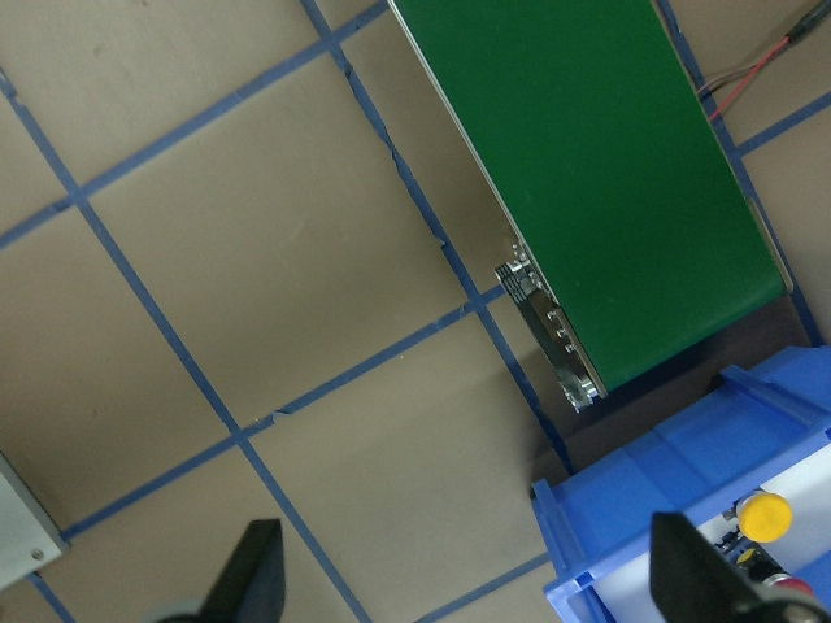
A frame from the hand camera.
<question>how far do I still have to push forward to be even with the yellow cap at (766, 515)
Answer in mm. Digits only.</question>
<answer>266</answer>
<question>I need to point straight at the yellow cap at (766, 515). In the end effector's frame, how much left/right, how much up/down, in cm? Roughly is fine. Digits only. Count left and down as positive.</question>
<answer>[-24, 12]</answer>
